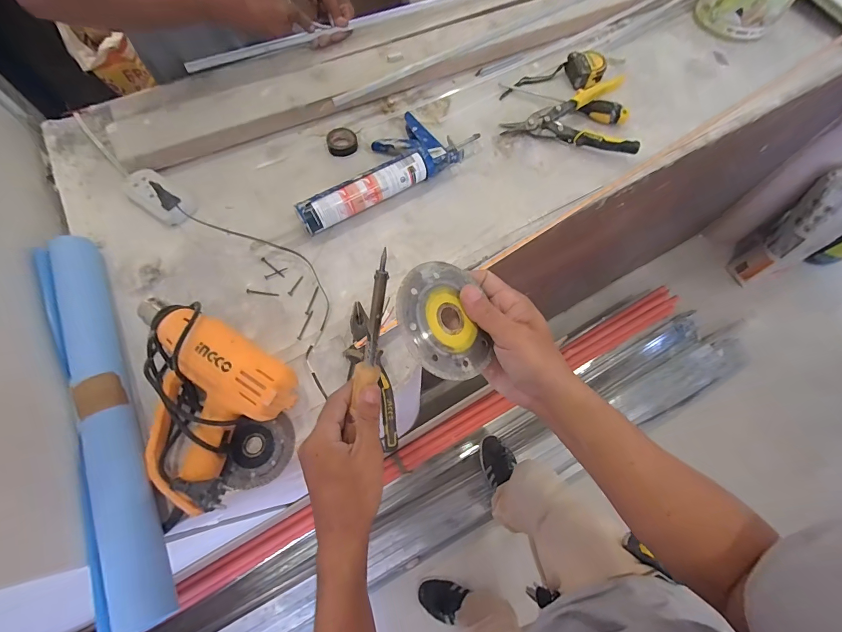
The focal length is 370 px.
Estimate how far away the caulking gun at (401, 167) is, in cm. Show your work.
Opposite edges: (305, 228), (478, 133)
Real span parallel to the image plane ≈ 33.5 cm
Apparent span = sqrt((478 - 305)^2 + (228 - 133)^2) = 197 px
Depth = focal length * real span / apparent span = 370 * 33.5 / 197 = 62.9 cm
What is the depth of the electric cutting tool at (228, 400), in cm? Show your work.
Opposite edges: (165, 303), (165, 532)
Real span parallel to the image plane ≈ 28.7 cm
Apparent span = 532 - 303 = 229 px
Depth = focal length * real span / apparent span = 370 * 28.7 / 229 = 46.4 cm
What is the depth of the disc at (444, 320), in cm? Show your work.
Opposite edges: (446, 262), (446, 380)
Real span parallel to the image plane ≈ 9.5 cm
Apparent span = 380 - 262 = 118 px
Depth = focal length * real span / apparent span = 370 * 9.5 / 118 = 29.8 cm
